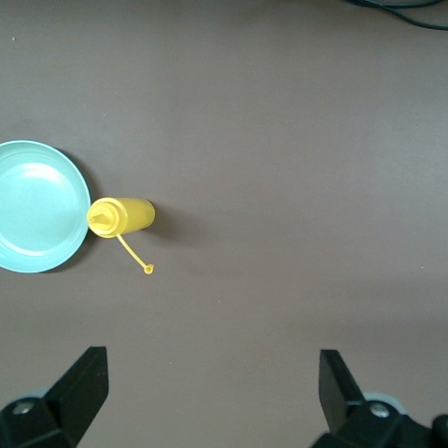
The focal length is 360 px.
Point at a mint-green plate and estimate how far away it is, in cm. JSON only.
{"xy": [25, 200], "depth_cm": 55.6}
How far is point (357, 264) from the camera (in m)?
0.561
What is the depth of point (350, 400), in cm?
11.3
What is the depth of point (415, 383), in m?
0.576
